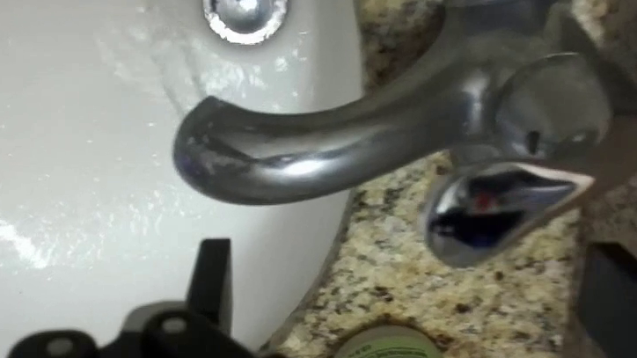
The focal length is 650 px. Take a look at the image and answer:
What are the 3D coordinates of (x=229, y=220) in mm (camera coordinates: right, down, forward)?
(-63, 29, 453)

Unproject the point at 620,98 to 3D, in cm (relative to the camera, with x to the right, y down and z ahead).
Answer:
(9.2, -2.5, 20.2)

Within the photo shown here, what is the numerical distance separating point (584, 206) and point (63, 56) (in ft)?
1.054

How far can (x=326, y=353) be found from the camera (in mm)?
375

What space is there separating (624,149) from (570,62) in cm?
4.3

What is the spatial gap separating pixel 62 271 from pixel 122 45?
0.533 ft

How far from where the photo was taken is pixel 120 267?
454 millimetres

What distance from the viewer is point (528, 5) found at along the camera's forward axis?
25.7 centimetres

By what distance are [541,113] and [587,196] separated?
3.9cm

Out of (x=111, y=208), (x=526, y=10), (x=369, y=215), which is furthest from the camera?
(x=111, y=208)

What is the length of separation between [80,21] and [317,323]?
0.237 m

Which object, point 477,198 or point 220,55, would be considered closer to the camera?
point 477,198

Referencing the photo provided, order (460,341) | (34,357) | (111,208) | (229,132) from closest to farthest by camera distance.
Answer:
(34,357) → (229,132) → (460,341) → (111,208)

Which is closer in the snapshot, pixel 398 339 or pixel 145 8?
pixel 398 339

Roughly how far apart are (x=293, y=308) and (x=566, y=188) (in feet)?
0.770

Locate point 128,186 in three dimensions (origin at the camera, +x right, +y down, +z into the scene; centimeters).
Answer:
(-13.3, 0.5, 44.5)

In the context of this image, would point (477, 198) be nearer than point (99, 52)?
Yes

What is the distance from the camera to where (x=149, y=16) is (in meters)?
0.411

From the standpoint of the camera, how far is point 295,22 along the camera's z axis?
1.405 feet

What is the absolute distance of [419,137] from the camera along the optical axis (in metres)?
0.234

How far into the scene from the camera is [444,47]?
0.825 ft

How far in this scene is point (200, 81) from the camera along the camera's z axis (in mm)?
436

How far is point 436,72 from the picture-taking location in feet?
0.789
